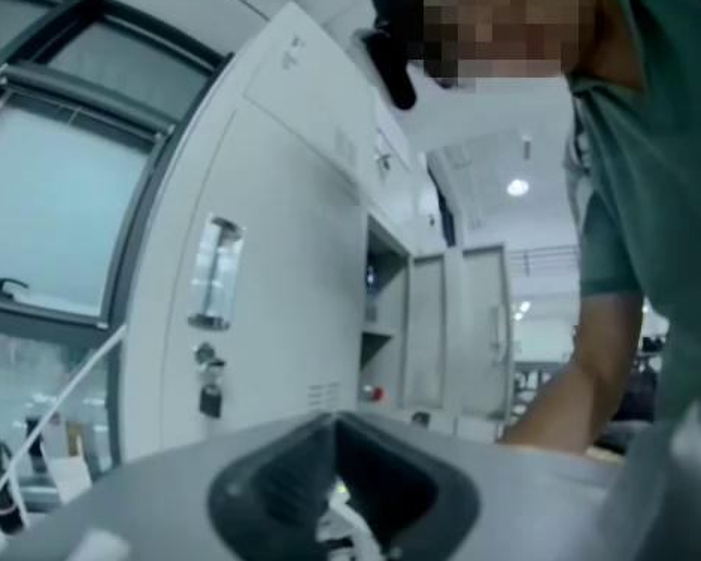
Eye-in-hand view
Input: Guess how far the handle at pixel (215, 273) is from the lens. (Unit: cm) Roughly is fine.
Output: 19 centimeters
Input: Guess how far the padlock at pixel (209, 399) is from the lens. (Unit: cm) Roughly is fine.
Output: 13 centimeters
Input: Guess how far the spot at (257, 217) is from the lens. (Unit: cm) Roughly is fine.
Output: 23 centimeters
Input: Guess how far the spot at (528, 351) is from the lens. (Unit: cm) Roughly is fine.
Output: 493 centimeters
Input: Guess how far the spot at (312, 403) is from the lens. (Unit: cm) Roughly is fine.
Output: 27 centimeters
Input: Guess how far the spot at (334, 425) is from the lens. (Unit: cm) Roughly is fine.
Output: 9 centimeters
